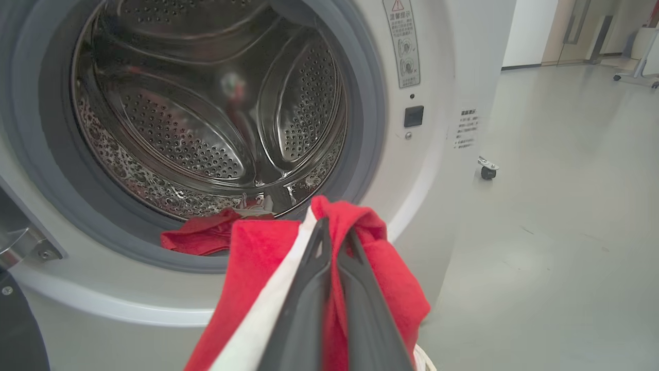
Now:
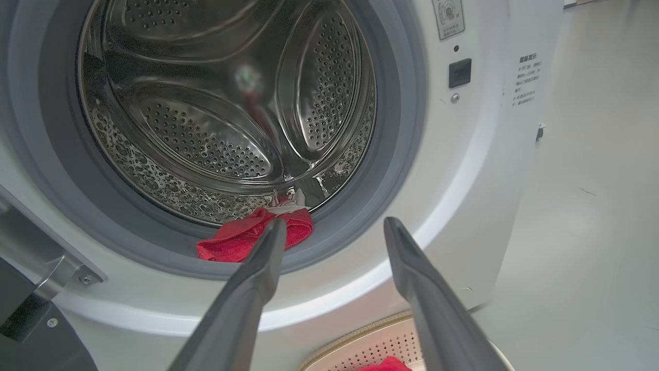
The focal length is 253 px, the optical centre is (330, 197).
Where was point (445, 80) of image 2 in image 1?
[401, 120]
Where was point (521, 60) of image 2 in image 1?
[462, 113]
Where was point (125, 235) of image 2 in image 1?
[94, 216]
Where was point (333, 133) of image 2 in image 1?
[308, 148]
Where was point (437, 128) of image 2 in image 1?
[392, 158]
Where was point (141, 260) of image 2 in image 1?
[105, 242]
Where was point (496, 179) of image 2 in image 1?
[438, 207]
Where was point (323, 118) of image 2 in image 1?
[300, 133]
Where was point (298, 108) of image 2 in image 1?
[277, 120]
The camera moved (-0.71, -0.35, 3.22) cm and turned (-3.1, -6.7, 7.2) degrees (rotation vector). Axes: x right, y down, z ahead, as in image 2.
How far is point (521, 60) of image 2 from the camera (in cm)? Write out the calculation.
Match in image 1: (462, 113)
Lens distortion: too large to triangulate
Depth: about 20.7 cm
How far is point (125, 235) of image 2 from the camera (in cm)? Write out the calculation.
Match in image 1: (94, 216)
Lens distortion: too large to triangulate
Depth: about 21.8 cm
